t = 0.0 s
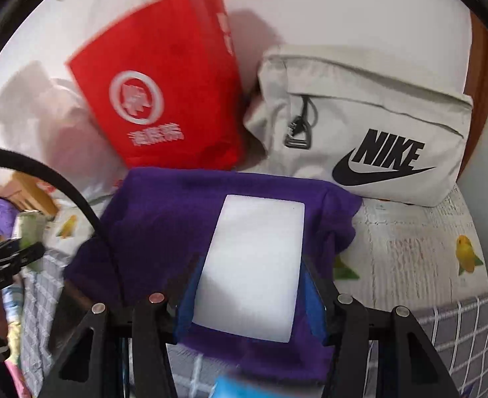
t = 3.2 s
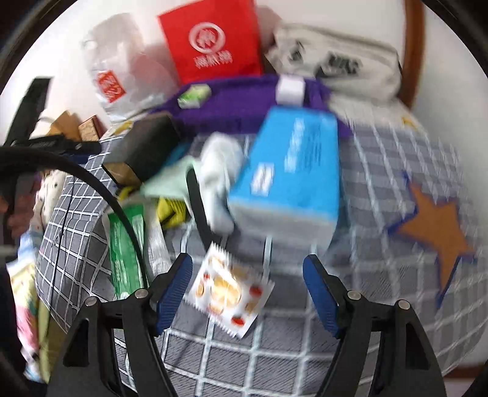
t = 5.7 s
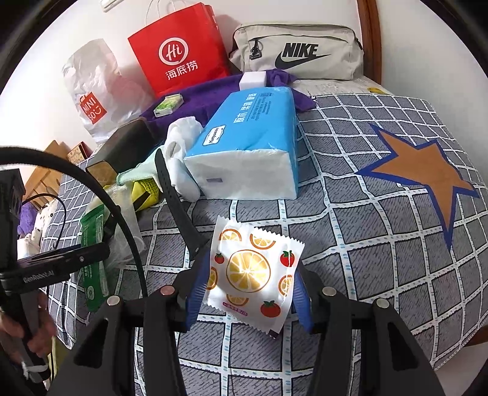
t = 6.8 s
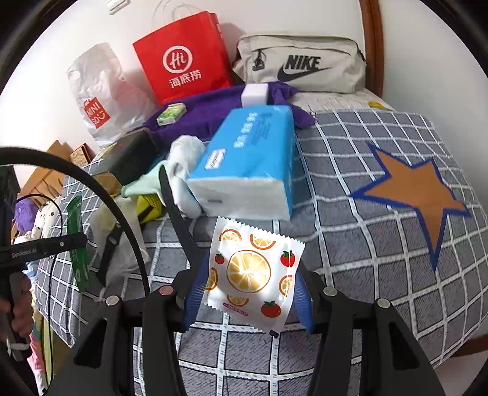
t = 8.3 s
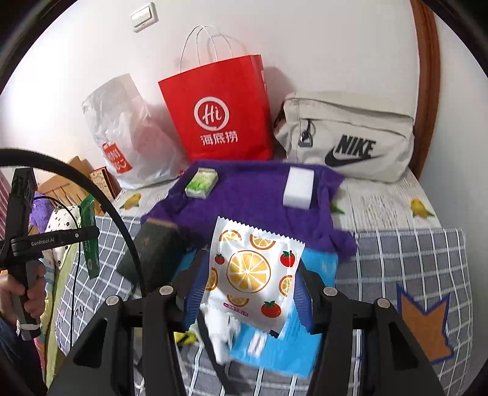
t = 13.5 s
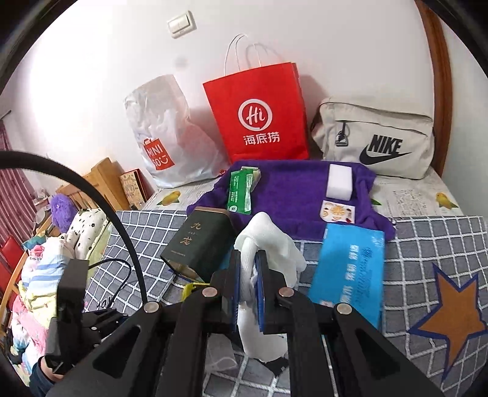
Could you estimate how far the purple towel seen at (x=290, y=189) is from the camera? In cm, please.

40.8 centimeters.

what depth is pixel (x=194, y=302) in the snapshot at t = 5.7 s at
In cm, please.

7.9 centimeters.

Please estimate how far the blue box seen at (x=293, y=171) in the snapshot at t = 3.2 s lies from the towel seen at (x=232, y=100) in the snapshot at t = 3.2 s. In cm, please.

29.7 centimeters.

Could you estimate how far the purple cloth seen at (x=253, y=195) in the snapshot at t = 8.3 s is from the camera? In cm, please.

38.9 centimeters.

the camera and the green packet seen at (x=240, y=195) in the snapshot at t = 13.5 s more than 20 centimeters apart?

Yes.

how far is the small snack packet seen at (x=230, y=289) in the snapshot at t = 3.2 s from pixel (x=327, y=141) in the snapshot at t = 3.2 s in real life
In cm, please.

16.2 centimeters.

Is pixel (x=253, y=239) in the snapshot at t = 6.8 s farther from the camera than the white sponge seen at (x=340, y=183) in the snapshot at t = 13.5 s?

No.

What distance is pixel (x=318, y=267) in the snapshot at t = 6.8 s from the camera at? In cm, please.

13.0 centimeters.

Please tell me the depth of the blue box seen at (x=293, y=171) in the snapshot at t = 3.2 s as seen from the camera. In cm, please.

14.7 centimeters.

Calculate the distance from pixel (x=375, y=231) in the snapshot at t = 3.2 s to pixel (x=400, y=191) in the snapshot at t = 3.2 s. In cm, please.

8.7 centimeters.

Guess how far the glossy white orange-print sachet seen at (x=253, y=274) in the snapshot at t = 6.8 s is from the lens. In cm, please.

10.4 centimeters.

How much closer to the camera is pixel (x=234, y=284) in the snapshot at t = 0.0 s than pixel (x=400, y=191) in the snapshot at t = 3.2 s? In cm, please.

9.0 centimeters.

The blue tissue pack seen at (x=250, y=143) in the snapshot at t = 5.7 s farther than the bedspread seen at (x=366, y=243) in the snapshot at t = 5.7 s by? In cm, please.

2.6 centimeters.

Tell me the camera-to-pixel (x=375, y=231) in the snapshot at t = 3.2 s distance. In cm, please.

16.2 centimeters.

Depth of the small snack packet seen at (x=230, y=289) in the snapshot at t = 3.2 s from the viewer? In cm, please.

13.7 centimeters.

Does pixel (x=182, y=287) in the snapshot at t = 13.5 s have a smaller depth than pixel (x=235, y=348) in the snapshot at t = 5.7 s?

No.

